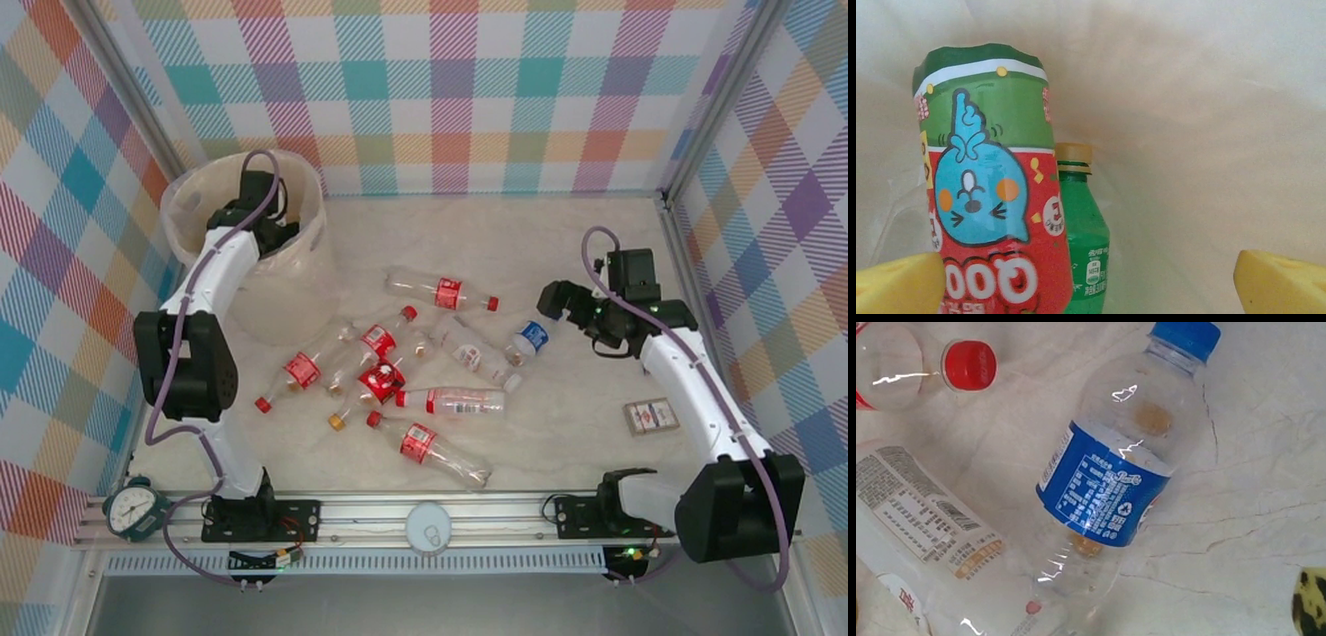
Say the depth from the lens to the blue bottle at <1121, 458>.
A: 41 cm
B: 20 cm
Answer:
B
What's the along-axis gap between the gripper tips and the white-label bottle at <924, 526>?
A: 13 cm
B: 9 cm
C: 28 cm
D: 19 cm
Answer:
A
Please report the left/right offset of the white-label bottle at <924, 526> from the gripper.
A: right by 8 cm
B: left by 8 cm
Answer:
B
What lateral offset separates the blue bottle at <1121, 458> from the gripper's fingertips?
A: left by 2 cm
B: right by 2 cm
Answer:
B
